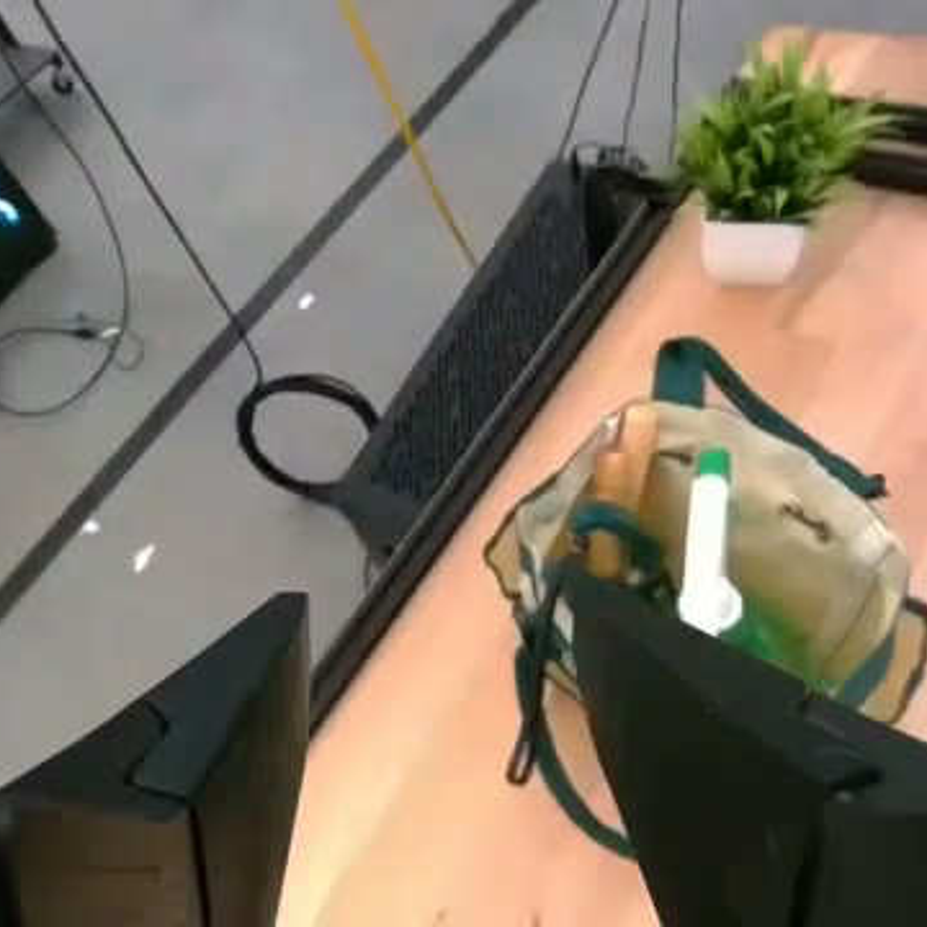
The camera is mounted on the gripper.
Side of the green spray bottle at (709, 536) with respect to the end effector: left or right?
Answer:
right
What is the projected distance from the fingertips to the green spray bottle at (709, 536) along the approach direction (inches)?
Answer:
approx. 9.1 inches
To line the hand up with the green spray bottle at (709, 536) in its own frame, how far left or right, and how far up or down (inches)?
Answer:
right: 5.6 inches / down: 3.7 inches
